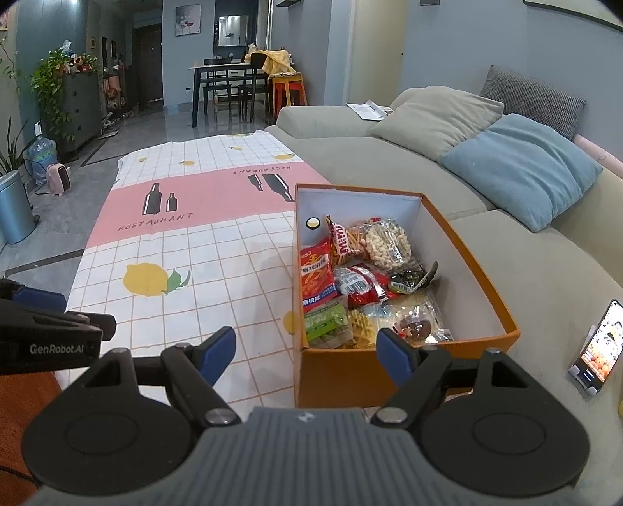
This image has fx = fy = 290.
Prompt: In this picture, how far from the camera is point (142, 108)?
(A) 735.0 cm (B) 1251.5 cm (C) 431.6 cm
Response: (C)

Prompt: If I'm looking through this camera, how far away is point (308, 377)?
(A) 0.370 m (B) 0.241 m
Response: (B)

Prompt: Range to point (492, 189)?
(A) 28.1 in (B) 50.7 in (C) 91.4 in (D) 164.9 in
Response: (A)

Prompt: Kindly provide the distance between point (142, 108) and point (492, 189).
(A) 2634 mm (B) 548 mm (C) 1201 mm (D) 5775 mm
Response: (D)

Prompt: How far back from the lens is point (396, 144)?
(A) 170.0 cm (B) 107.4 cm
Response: (B)

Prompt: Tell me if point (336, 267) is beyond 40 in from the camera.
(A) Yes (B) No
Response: (B)

